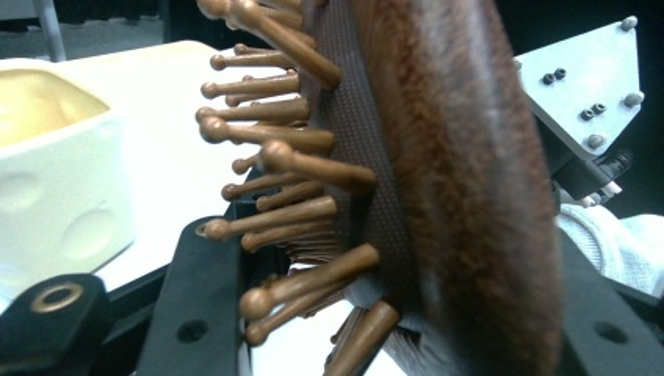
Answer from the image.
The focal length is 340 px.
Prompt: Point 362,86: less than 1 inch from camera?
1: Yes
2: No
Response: 2

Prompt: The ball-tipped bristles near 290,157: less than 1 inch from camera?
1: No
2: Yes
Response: 1

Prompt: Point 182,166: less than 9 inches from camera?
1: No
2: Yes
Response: 1

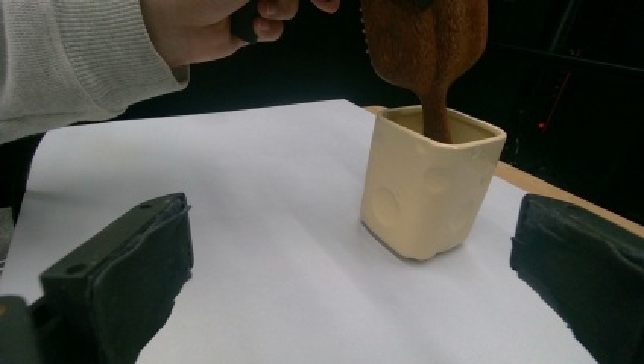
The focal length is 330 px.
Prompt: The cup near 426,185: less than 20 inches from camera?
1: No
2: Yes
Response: 2

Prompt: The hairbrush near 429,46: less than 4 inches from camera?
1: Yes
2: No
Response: 2

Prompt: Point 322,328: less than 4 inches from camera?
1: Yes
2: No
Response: 2

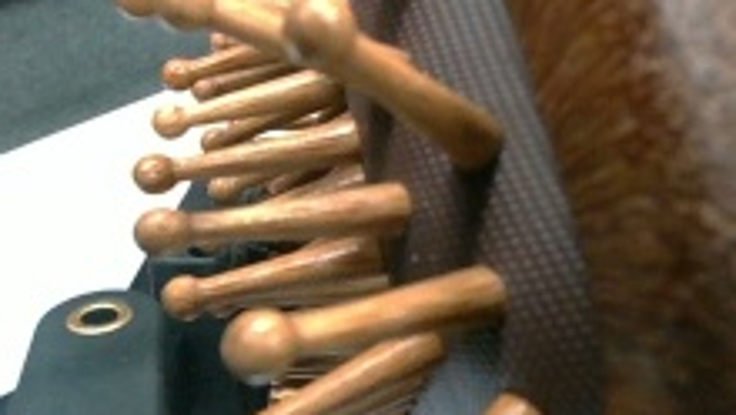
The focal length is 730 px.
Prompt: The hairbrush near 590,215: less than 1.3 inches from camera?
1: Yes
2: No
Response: 2

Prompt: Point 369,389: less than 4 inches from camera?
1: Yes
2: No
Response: 1

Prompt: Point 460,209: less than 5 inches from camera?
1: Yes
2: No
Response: 1

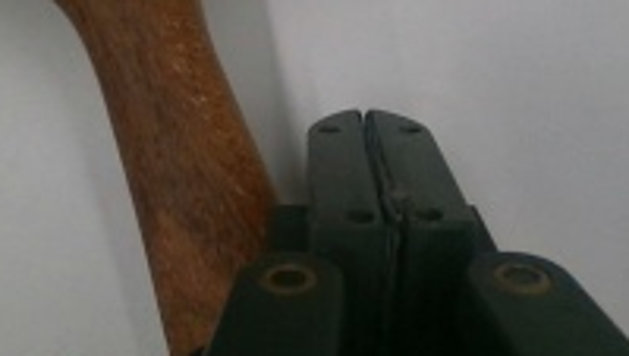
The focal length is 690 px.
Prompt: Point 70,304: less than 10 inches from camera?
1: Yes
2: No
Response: 1

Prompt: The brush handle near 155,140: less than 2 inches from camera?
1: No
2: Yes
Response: 1

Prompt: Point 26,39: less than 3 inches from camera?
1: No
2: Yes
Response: 1

